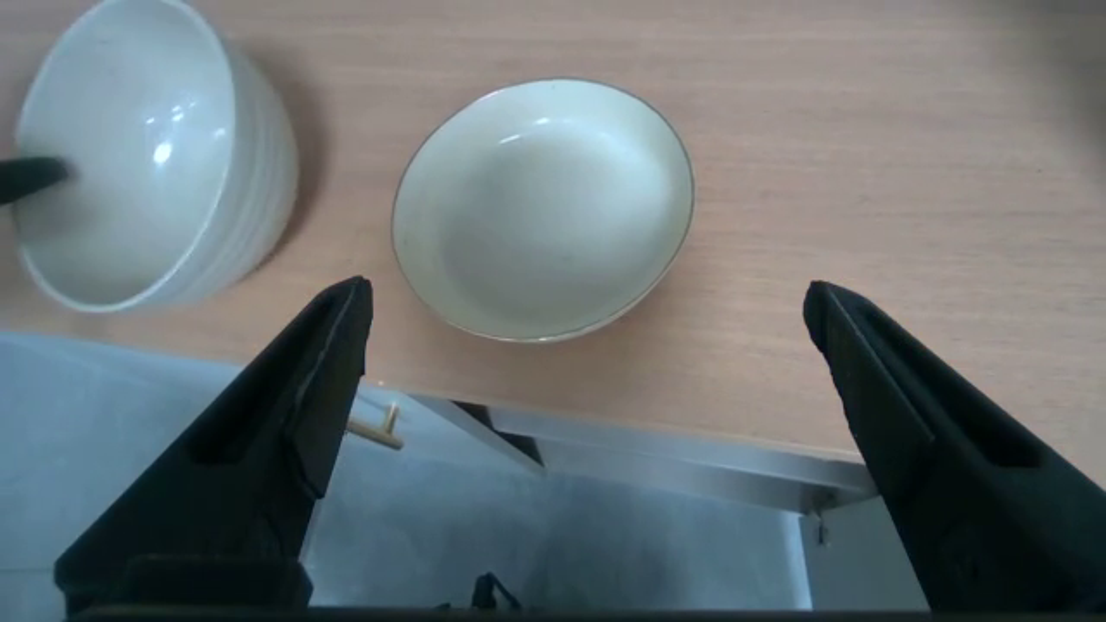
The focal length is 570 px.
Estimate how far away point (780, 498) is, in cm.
82.2
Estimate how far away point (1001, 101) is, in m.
0.26
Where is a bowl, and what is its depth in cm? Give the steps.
Location: (546, 192)
Edge pixels: (394, 210), (692, 210)
Span in pixels = 692 - 394 = 298 px
Actual span ≈ 14.1 cm
Distance = focal length × actual span / span in pixels = 570 × 14.1 / 298 = 27.0 cm
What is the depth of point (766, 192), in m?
0.27
